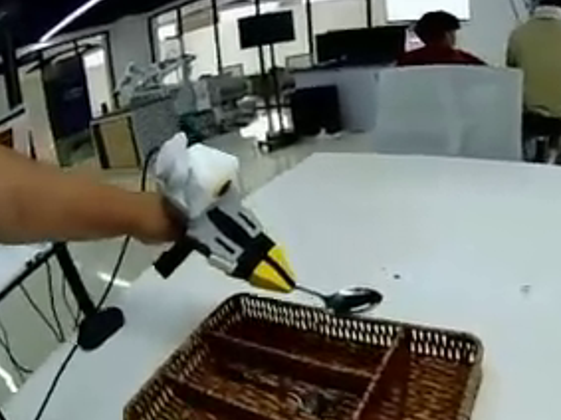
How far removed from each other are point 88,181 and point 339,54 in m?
4.752

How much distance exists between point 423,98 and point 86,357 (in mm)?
1108

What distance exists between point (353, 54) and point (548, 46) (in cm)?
302.6

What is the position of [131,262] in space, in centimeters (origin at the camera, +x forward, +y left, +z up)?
(302.1, 114.7, -34.7)

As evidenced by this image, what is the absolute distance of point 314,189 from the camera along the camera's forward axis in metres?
1.054

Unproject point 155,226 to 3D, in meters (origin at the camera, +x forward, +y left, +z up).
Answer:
(0.485, 0.151, -0.016)

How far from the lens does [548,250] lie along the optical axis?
1.990 feet

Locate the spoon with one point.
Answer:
(343, 298)

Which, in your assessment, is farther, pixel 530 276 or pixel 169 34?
pixel 169 34

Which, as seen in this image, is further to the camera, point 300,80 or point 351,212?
point 300,80

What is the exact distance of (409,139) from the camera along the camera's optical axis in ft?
4.021

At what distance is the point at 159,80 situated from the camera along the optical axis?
5.579m

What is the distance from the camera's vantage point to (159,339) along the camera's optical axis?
0.625 m

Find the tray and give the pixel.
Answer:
(308, 417)

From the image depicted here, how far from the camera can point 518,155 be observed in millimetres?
1053

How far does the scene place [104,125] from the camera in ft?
17.400

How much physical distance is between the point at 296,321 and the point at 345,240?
266mm

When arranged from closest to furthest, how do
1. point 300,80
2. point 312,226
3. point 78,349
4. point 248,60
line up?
point 78,349, point 312,226, point 300,80, point 248,60

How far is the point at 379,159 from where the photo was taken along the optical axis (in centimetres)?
119.9
